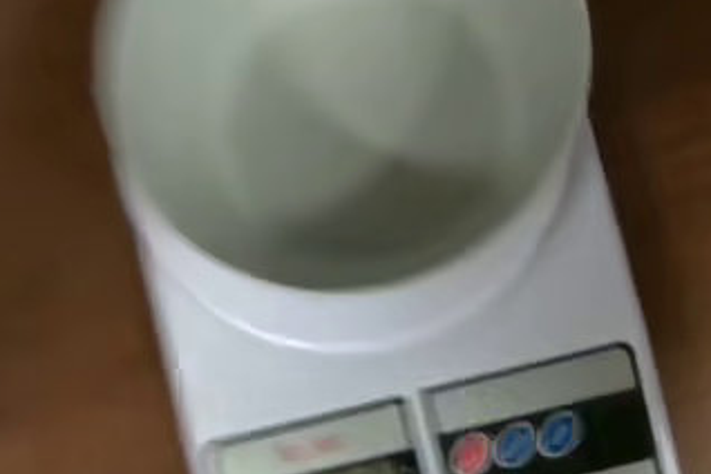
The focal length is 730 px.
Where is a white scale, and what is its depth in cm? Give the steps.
Pixel: (425, 421)
Edge pixels: (178, 406), (635, 298)
Size in the image = √((635 − 178)² + (406 − 298)²) = 470 px
Actual size ≈ 15.2 cm
Depth = focal length × actual size ÷ size in the image = 730 × 15.2 ÷ 470 = 23.6 cm
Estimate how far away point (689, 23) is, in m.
0.253
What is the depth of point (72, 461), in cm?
26.7
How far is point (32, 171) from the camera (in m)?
0.275
